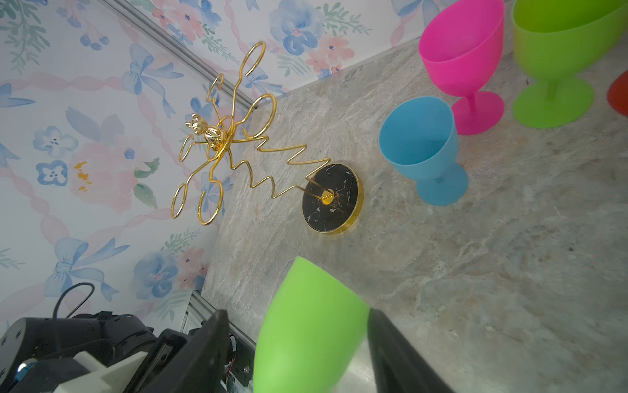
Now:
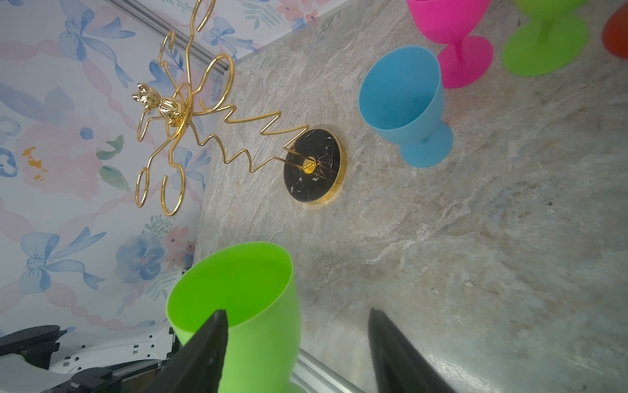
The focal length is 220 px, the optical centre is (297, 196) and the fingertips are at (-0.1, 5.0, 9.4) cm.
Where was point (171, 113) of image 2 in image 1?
[214, 139]
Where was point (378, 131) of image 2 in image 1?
[396, 167]
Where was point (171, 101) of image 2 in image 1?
[216, 129]
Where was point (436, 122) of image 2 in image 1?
[451, 162]
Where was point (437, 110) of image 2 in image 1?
[452, 151]
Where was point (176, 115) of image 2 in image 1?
[218, 141]
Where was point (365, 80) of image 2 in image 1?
[384, 123]
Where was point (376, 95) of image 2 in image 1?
[395, 136]
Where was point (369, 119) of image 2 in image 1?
[388, 155]
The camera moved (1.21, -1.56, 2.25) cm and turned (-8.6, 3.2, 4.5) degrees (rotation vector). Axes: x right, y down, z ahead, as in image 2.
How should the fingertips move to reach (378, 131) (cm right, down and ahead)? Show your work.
Match in image 1: (396, 167)
Lens distortion: small
Corrected for the turn = (396, 167) rotated by (8.6, -3.2, -4.5) degrees = (381, 126)
Parallax in y = 126 − 131 = -5 px, too small to triangulate
Depth by eye ≈ 24.0 cm
Right of the camera ≈ 8.9 cm
Down from the camera ≈ -6.6 cm
From the fingertips = (right, down, depth) − fingertips = (8.9, -6.6, 24.0) − (-0.1, 5.0, 9.4) = (9.0, -11.6, 14.6) cm
If I closed now, would that point be between the fingertips? no
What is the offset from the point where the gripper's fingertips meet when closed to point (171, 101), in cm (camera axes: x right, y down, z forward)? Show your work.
Match in image 1: (216, 129)
Lens distortion: small
Corrected for the turn = (216, 129) rotated by (8.6, -3.2, -4.5) degrees = (190, 97)
Parallax in x = 190 − 171 = 19 px
Pixels from centre = 190 − 297 = -107 px
Depth = (focal length × move right − pixels from centre × move ahead) ÷ parallax = (220 × 1.21 − (-107) × 2.25) ÷ 19 = (266.2 − (-240.75)) ÷ 19 = 506.95 ÷ 19 = 26.7 cm
Right of the camera ≈ -15.2 cm
Down from the camera ≈ -10.8 cm
From the fingertips = (right, down, depth) − fingertips = (-15.2, -10.8, 26.7) − (-0.1, 5.0, 9.4) = (-15.1, -15.8, 17.3) cm
If I closed now, would that point be between the fingertips? no
